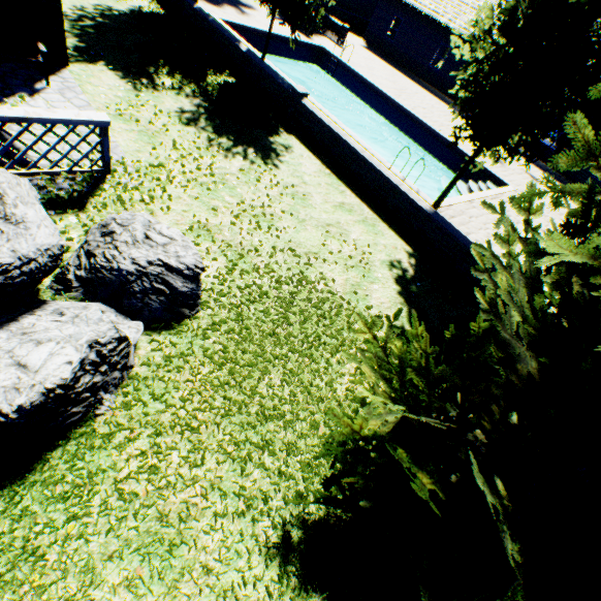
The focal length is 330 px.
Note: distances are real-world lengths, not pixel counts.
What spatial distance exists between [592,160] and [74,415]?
4.94 metres

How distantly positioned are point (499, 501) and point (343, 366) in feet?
10.8

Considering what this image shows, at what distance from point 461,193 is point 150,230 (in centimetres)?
1487

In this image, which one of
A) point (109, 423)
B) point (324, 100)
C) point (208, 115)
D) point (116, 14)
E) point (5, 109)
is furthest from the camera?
point (324, 100)

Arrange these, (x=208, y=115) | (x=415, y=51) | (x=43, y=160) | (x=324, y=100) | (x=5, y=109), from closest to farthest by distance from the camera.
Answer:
(x=5, y=109) < (x=43, y=160) < (x=208, y=115) < (x=324, y=100) < (x=415, y=51)

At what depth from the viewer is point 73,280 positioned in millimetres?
4386

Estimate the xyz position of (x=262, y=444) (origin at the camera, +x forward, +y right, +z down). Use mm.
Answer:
(4052, -466, 1767)

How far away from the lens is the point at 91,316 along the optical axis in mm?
3765

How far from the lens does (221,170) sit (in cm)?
762

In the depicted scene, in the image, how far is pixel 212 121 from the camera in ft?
29.6

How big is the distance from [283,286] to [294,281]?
302 millimetres

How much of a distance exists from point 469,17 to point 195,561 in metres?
33.2

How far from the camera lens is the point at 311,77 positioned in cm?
2198

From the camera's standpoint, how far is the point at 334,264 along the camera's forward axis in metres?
6.91

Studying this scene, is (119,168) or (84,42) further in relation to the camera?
(84,42)

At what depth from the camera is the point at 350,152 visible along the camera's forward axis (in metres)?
9.61

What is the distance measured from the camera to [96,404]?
358cm

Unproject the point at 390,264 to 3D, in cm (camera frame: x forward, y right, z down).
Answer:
(770, 209, -83)

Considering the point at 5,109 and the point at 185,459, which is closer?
the point at 185,459

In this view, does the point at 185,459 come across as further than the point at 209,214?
No

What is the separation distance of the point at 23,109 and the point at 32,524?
5.36m

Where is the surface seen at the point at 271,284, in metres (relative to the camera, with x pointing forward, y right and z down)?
(5.88, -0.53, -0.29)

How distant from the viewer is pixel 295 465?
13.3 feet
